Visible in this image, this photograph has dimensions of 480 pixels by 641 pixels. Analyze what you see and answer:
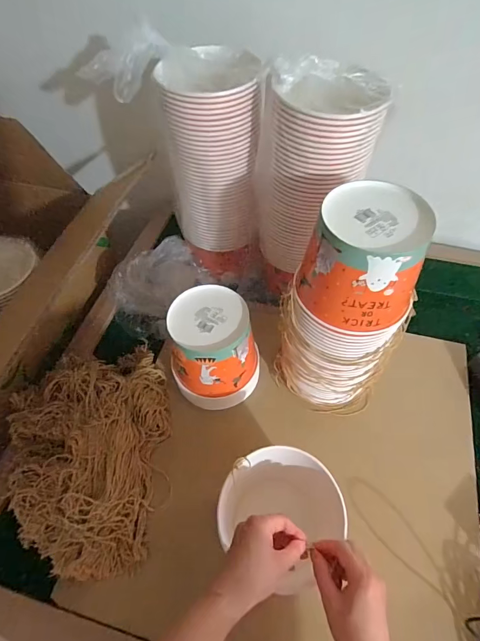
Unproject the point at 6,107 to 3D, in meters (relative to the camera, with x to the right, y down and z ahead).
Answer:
(-0.605, -0.551, 0.972)

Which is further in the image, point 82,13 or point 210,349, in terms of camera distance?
point 82,13

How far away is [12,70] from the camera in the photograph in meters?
0.953

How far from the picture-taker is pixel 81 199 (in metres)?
0.788

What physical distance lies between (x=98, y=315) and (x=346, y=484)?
0.586 meters

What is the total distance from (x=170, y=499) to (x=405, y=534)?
14.54 inches

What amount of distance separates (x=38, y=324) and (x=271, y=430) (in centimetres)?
49.9

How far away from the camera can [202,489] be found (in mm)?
625

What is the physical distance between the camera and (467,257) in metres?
0.920

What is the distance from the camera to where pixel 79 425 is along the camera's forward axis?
615 mm

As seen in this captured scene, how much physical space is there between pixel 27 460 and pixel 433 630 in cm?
65.2

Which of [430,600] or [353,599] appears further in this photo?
[430,600]

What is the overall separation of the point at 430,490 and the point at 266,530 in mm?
341

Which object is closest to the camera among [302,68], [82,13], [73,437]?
[302,68]

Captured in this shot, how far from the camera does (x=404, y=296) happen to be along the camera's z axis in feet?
1.542

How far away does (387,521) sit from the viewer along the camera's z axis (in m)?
0.587

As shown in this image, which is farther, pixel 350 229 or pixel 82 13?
pixel 82 13

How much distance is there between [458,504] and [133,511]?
1.666ft

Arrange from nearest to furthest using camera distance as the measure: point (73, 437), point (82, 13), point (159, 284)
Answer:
point (73, 437) → point (159, 284) → point (82, 13)

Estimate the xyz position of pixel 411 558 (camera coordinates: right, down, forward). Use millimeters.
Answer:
(254, 354, 558)

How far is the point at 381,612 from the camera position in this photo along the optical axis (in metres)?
0.385

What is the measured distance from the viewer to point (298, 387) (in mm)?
677

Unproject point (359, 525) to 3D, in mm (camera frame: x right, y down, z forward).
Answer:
(187, 320, 586)
